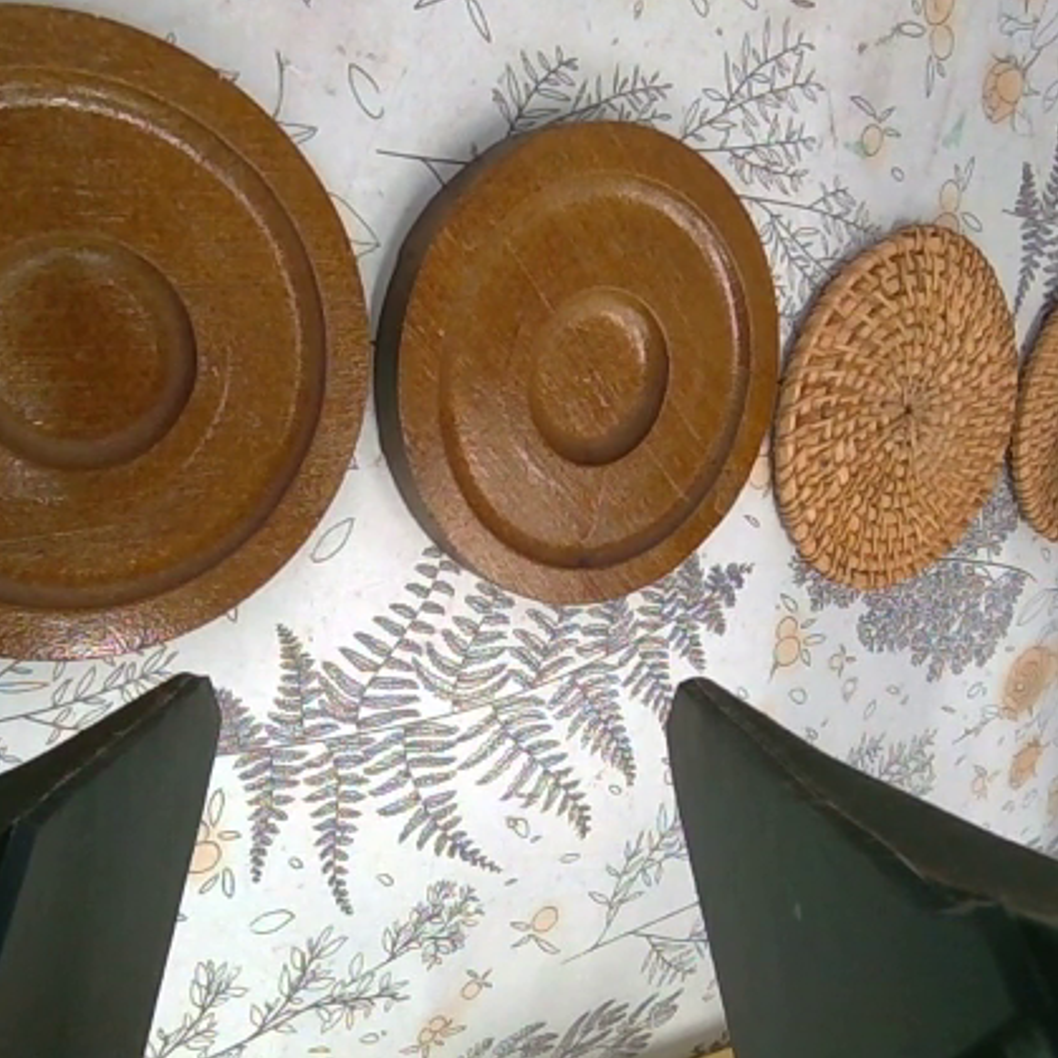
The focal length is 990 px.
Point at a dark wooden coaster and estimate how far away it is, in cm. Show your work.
Position in the image: (29, 319)
Edge pixels: (26, 8), (26, 655)
Size in the image = 655 − 8 = 647 px
True size ≈ 10.5 cm
Distance from the camera = focal length × true size ÷ size in the image = 990 × 10.5 ÷ 647 = 16.1 cm
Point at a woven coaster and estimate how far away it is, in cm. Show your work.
Position in the image: (902, 374)
Edge pixels: (847, 581), (947, 232)
Size in the image = √((947 − 847)² + (581 − 232)²) = 363 px
True size ≈ 10.5 cm
Distance from the camera = focal length × true size ÷ size in the image = 990 × 10.5 ÷ 363 = 28.6 cm
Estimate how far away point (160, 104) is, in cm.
16.4
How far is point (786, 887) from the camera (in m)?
0.097
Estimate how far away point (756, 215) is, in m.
0.249
